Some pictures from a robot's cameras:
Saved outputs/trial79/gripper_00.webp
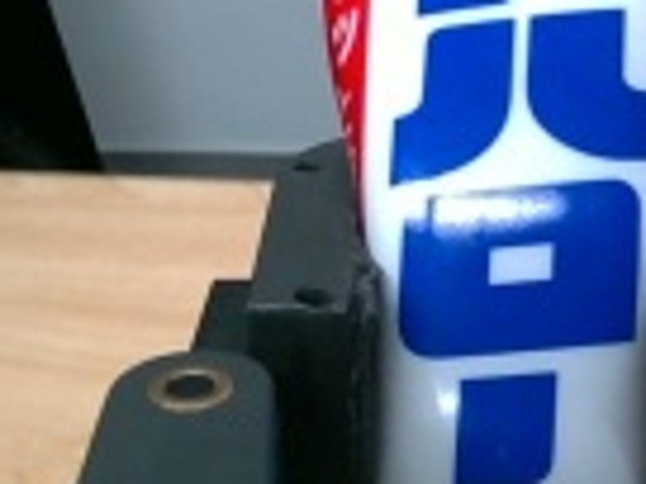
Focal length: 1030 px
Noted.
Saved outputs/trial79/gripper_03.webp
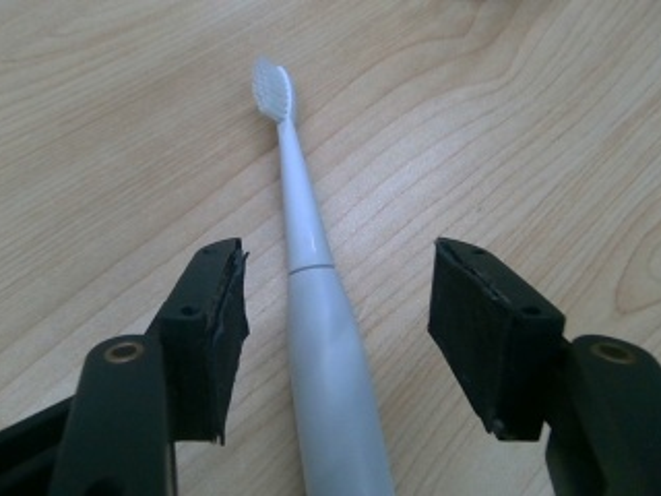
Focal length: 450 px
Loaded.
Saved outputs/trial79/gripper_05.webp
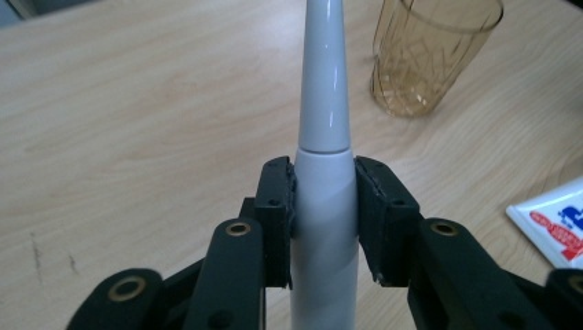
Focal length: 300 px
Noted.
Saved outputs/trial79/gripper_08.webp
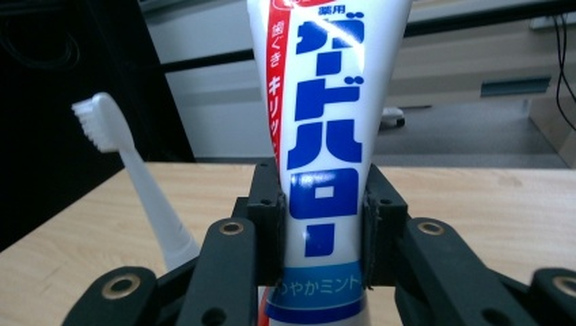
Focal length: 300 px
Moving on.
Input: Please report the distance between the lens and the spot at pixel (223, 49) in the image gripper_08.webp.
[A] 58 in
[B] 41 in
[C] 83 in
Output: [A] 58 in
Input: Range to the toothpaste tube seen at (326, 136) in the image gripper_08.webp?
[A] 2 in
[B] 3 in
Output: [B] 3 in
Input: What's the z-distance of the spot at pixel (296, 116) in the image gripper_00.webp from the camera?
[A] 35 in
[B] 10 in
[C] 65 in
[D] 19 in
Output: [C] 65 in
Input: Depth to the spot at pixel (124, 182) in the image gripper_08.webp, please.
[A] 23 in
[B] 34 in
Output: [A] 23 in
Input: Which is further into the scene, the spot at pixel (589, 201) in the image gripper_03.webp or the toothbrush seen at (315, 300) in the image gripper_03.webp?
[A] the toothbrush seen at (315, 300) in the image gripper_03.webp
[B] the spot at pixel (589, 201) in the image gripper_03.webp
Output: [B] the spot at pixel (589, 201) in the image gripper_03.webp
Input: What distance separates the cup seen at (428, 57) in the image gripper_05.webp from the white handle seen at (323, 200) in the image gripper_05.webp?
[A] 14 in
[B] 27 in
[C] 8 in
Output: [C] 8 in
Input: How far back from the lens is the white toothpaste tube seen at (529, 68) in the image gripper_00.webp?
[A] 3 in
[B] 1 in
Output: [A] 3 in
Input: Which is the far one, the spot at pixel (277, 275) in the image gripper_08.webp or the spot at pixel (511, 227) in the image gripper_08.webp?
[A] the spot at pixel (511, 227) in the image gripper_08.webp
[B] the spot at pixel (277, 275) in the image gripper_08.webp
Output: [A] the spot at pixel (511, 227) in the image gripper_08.webp
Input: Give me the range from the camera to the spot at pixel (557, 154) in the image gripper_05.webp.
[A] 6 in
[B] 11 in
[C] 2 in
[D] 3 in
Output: [B] 11 in
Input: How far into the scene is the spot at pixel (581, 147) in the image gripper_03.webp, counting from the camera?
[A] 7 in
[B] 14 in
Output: [A] 7 in
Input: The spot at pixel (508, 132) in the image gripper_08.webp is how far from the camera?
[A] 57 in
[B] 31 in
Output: [A] 57 in
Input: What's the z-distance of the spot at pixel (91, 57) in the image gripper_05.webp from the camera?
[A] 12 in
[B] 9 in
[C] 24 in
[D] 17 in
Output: [A] 12 in
